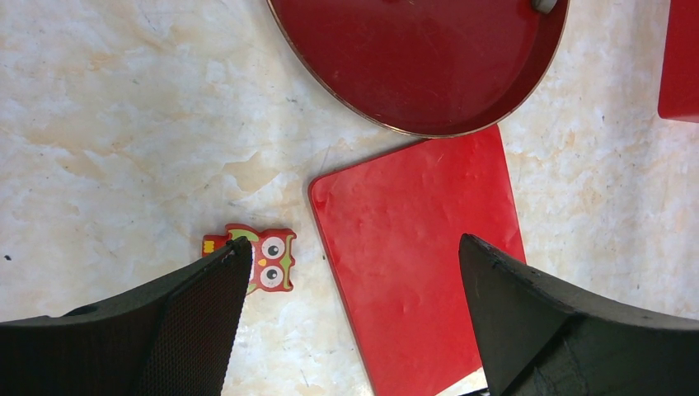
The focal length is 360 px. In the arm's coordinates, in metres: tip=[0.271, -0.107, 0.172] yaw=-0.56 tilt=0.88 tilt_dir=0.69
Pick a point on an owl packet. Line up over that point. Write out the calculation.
Owl packet: pixel (273, 259)
Spot straight below the gripper: (287, 211)
Error right in the picture ≈ -0.014 m
Error up in the picture ≈ -0.036 m
Picture right, in the arm's axes = (cos(yaw), sin(yaw)) = (cos(-0.56), sin(-0.56)) = (0.847, -0.531)
Picture up, in the arm's axes = (-sin(yaw), cos(yaw)) = (0.531, 0.847)
Move = error right · picture right + error up · picture up = -0.014 · (0.847, -0.531) + (-0.036) · (0.531, 0.847) = (-0.031, -0.023) m
New position = tip + move = (0.271, -0.107) + (-0.031, -0.023) = (0.240, -0.130) m
Distance to move = √((-0.031)² + (-0.023)²) = 0.039 m
Lined up before the move (within 0.02 m)? 0.039 ≥ 0.02, so no
